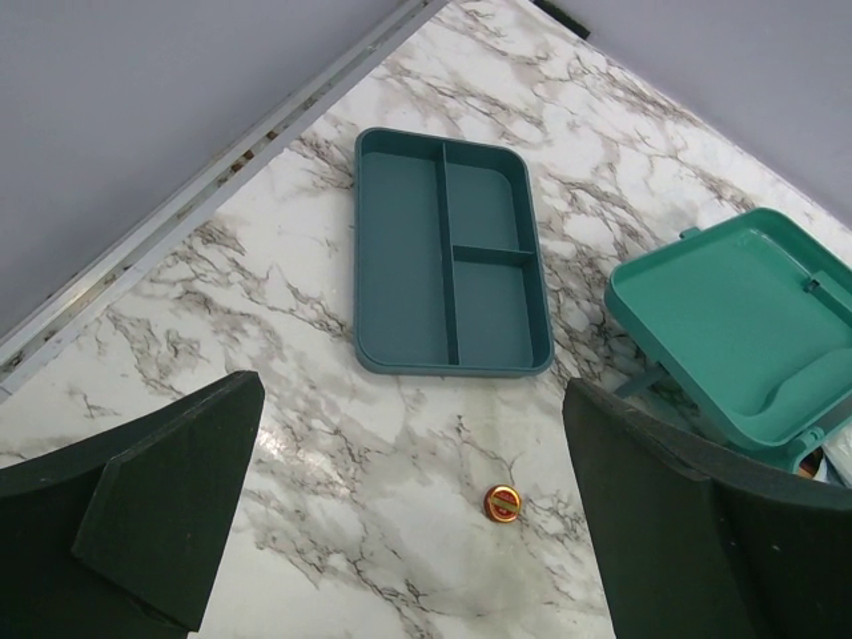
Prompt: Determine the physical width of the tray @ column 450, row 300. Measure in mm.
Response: 153 millimeters.

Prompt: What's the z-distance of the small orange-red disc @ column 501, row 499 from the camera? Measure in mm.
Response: 372 millimeters.

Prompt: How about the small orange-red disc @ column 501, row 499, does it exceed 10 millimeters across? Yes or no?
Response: Yes.

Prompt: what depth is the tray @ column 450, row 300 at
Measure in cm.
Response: 42.2 centimeters.

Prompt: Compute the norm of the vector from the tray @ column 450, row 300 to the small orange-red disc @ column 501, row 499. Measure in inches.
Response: 6.2 inches.

